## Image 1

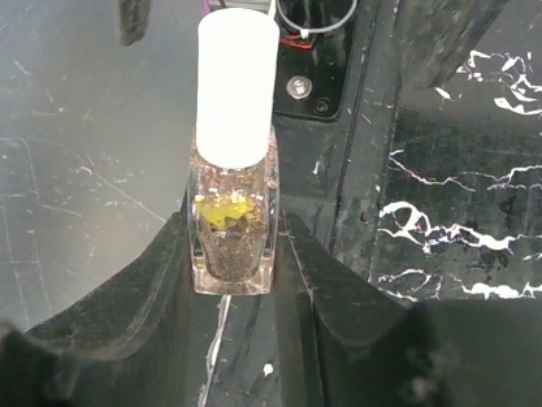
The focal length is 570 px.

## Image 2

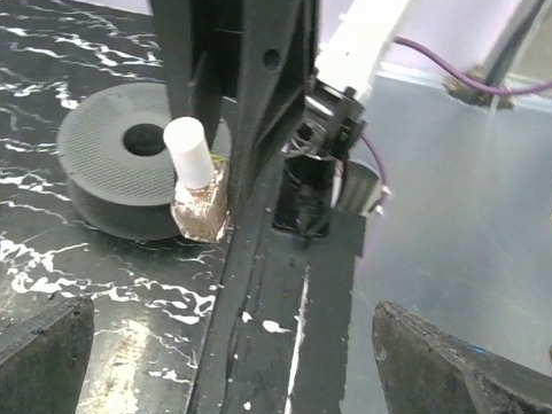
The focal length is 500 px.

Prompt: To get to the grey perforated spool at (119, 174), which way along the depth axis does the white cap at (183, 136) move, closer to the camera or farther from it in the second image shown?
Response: farther

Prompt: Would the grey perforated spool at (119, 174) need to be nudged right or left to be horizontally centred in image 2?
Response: right

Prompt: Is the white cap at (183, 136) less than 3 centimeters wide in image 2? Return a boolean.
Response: true

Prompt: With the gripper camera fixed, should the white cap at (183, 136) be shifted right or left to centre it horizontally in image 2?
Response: right

